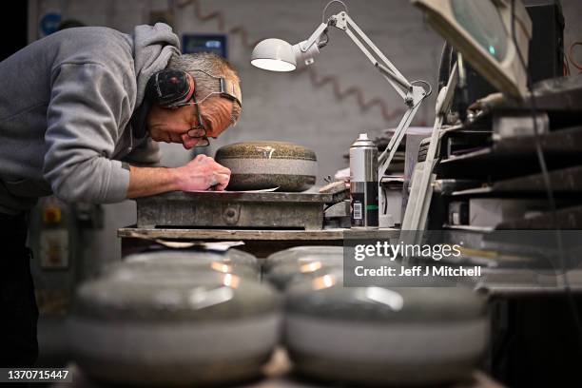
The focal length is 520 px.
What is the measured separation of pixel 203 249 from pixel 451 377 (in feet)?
1.91

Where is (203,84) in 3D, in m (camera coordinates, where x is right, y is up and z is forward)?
(-0.31, 0.39, 1.82)

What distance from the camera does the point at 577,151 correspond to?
101 centimetres

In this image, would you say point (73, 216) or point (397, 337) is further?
point (73, 216)

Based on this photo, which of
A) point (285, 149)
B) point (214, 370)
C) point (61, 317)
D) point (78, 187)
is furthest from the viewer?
point (61, 317)

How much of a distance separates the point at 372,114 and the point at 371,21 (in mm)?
780

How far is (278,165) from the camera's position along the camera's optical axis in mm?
1792

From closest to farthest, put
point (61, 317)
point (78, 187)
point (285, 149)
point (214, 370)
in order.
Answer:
point (214, 370) < point (78, 187) < point (285, 149) < point (61, 317)

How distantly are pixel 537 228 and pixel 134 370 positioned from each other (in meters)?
0.74

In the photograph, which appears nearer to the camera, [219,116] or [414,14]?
[219,116]

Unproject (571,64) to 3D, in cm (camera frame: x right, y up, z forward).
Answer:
(132, 61, 245)

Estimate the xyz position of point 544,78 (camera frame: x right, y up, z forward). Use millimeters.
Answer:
(642, 293, 1312)

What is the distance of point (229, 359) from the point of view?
581mm

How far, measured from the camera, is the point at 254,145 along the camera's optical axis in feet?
5.97

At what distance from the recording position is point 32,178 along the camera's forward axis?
5.60 ft

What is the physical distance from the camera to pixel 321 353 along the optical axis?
60 cm

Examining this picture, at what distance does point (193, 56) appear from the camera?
1831mm

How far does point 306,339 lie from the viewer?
0.61 meters

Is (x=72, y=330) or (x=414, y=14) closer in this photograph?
(x=72, y=330)

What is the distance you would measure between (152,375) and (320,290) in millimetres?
218

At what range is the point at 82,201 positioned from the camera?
5.03ft

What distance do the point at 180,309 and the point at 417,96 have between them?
1683mm

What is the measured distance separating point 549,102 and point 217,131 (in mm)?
1219
